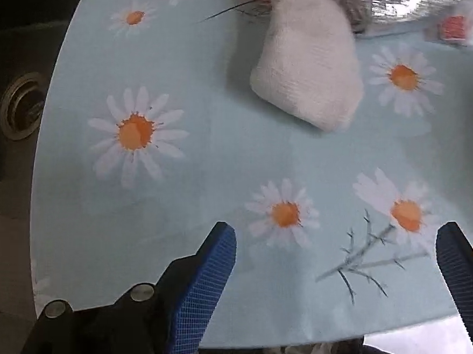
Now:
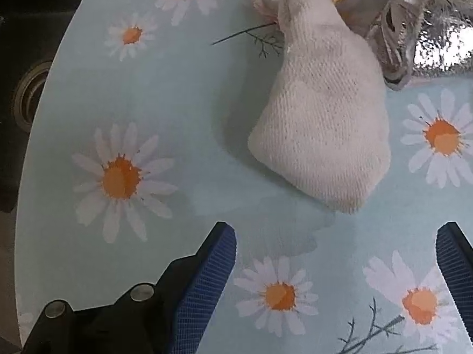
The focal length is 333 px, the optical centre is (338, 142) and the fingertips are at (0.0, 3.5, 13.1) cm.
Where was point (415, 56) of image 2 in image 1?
[374, 8]
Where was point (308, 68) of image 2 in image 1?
[294, 19]
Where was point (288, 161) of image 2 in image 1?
[284, 96]
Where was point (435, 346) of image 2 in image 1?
[427, 252]
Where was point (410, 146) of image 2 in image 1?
[377, 86]
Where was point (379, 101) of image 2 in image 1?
[349, 43]
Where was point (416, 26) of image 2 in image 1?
out of view
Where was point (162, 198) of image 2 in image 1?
[174, 143]
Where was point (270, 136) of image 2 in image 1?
[268, 76]
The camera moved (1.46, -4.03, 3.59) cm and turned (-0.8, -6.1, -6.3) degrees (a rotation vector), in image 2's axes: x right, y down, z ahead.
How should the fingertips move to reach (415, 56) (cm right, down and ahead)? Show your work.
Same point in image 1: (374, 8)
Lens distortion: too large to triangulate
Depth by eye ~ 15.0 cm
Right of the camera ~ 3.6 cm
Down from the camera ~ -4.1 cm
Offset = (right, down, depth) - fingertips = (3.6, -4.1, 15.0) - (0.0, 3.5, 13.1) = (3.6, -7.6, 1.9) cm
Would the fingertips close on that exact spot? no
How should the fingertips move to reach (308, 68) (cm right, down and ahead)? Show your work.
Same point in image 1: (294, 19)
Lens distortion: too large to triangulate
Depth by eye ~ 13.4 cm
Right of the camera = (x - centre x) * depth / focal length = (308 - 338) * 13.4 / 333 = -1.2 cm
Down from the camera = (y - centre y) * depth / focal length = (68 - 142) * 13.4 / 333 = -3.0 cm
Offset = (right, down, depth) - fingertips = (-1.2, -3.0, 13.4) - (0.0, 3.5, 13.1) = (-1.2, -6.5, 0.3) cm
Would the fingertips close on that exact spot? no
